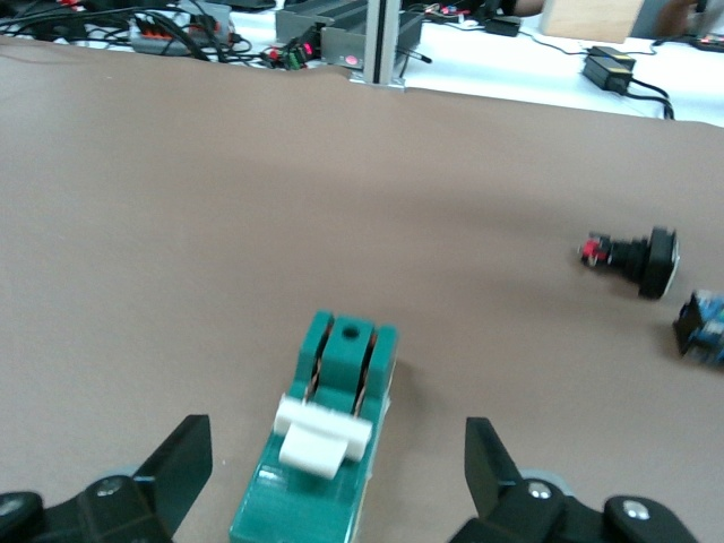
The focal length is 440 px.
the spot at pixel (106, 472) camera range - 0.20 m
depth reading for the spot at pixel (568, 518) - 0.10 m
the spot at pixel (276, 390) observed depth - 0.24 m
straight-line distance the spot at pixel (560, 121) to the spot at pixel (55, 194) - 0.58 m
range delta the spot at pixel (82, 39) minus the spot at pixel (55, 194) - 0.38 m
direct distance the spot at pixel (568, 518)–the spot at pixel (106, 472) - 0.19 m
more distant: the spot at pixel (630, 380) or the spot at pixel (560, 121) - the spot at pixel (560, 121)
